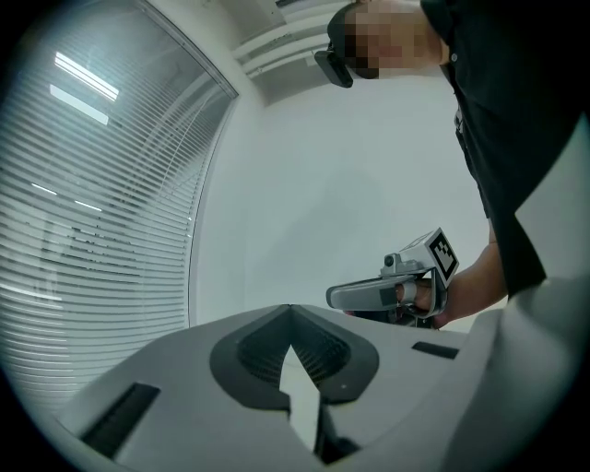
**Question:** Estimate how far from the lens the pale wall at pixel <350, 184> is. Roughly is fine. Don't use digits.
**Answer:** Twenty-three inches.

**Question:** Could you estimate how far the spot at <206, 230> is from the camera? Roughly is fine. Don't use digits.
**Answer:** Twenty-two inches.

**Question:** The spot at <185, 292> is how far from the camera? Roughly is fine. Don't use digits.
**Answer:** Seventeen inches.

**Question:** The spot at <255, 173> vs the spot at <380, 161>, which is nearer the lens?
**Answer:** The spot at <380, 161>.

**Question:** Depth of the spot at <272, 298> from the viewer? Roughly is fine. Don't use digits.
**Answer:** Twenty-three inches.

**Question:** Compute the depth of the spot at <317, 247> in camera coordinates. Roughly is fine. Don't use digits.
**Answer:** Twenty-three inches.

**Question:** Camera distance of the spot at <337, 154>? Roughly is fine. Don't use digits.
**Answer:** Twenty-six inches.

